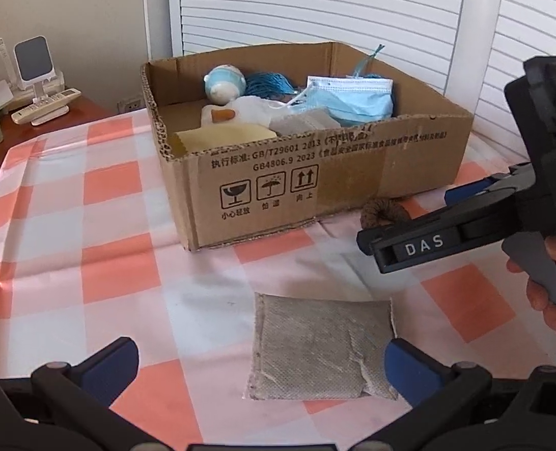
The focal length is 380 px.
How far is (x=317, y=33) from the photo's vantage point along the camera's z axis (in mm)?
632

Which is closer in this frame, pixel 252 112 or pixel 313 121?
pixel 313 121

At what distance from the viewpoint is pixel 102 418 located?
0.066m

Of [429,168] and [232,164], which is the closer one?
[232,164]

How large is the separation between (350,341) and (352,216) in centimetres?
12.5

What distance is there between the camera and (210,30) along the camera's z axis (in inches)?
32.33

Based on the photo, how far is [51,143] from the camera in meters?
0.387

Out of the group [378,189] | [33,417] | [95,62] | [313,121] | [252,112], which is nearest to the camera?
[33,417]

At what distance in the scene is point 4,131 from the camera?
0.547 metres

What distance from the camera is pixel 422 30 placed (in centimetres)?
49.4

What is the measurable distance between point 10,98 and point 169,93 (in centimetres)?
44.5

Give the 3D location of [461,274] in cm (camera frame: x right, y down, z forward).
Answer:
(13.6, 3.4, 25.6)

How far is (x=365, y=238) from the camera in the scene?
0.848 ft

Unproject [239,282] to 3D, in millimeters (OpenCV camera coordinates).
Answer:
(-25, 37, 245)

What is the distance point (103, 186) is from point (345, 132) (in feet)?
0.719

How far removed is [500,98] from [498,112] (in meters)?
0.019

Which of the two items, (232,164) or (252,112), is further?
(252,112)

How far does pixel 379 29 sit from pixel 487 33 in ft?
0.644

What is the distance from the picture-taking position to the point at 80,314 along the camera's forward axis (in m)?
0.216

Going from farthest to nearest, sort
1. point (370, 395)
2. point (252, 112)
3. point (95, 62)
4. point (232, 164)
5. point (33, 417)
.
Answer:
1. point (95, 62)
2. point (252, 112)
3. point (232, 164)
4. point (370, 395)
5. point (33, 417)

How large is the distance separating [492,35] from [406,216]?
32.3 cm

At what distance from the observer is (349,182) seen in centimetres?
27.5

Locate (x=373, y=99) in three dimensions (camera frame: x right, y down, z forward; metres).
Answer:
(0.095, -0.125, 0.353)
